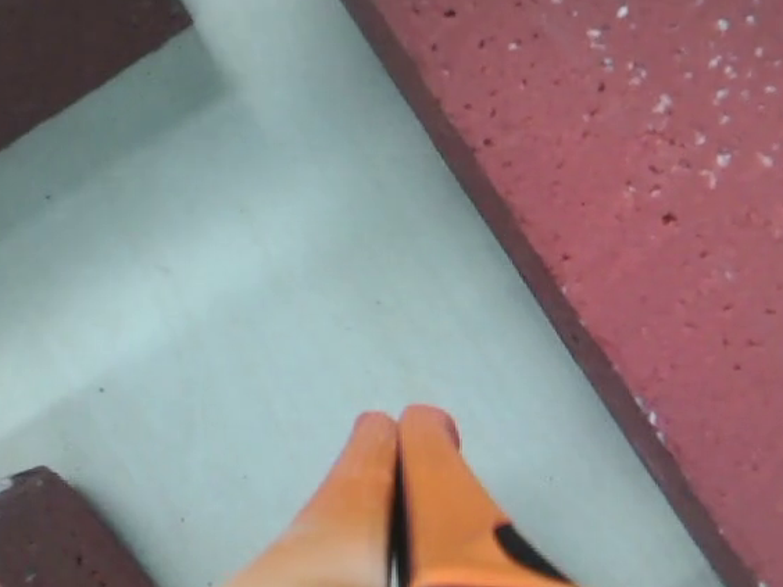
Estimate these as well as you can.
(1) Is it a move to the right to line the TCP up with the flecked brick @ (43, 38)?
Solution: Nope
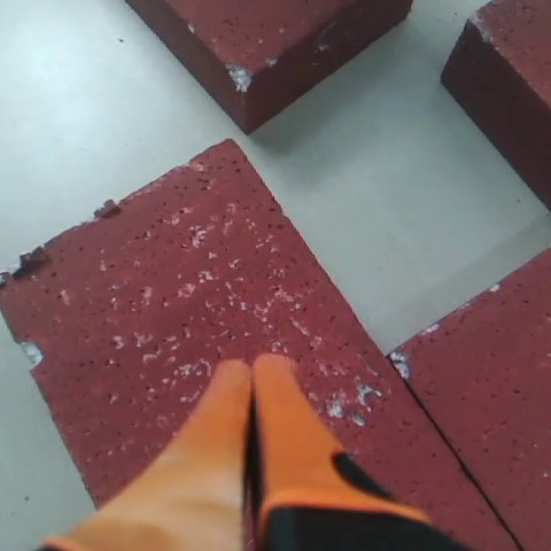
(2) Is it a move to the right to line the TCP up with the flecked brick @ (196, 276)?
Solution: Nope
